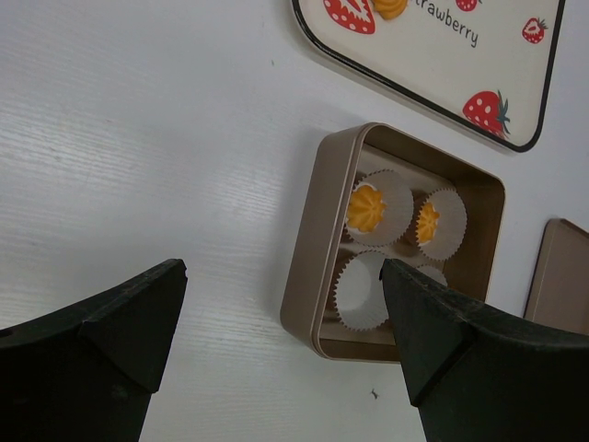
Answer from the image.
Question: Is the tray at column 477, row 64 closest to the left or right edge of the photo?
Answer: Right.

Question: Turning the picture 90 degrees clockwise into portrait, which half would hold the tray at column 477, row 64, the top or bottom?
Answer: Bottom.

